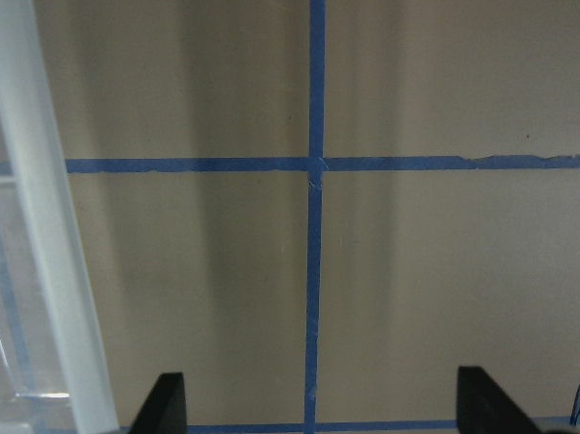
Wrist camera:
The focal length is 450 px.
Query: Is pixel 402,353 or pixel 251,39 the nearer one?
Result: Pixel 251,39.
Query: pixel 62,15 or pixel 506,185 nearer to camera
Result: Pixel 62,15.
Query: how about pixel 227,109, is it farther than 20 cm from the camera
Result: Yep.
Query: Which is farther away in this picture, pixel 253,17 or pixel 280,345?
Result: Pixel 280,345.
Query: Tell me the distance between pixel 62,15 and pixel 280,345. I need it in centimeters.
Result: 28.5 cm.
